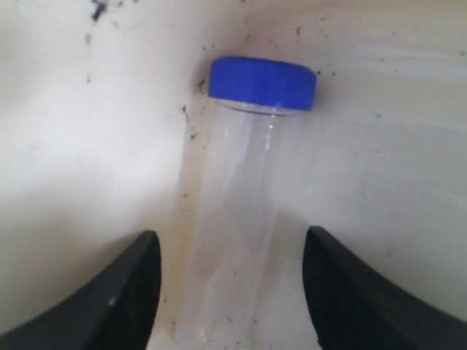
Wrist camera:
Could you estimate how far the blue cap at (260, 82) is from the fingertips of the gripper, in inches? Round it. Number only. 2
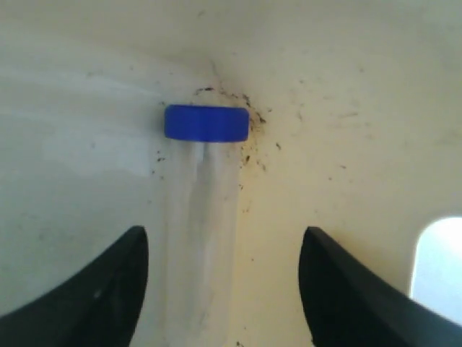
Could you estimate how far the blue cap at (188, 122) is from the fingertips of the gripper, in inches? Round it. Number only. 2
